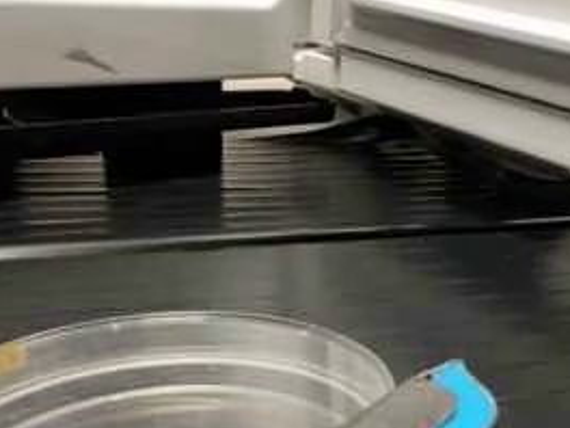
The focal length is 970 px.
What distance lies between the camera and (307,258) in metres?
0.350

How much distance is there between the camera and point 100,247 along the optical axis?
0.356 m

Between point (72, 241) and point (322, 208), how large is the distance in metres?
0.100

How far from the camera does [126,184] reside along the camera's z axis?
42.8cm

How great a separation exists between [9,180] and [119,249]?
0.095 meters

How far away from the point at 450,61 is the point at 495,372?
15.8cm

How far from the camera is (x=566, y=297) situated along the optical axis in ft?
1.052

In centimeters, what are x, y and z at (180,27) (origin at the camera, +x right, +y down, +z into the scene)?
(-4.3, -7.8, 43.2)

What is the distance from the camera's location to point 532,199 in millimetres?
425

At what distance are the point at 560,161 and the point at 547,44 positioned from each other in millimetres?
41

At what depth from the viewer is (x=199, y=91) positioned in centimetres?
45.0

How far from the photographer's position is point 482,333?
0.290 meters

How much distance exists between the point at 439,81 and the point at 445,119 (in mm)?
16

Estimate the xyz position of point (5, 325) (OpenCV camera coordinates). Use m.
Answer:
(-0.079, 0.032, 0.292)

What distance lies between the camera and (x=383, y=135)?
513mm

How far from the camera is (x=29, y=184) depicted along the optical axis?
16.63 inches

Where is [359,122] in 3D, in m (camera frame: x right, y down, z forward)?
(0.038, -0.047, 0.508)
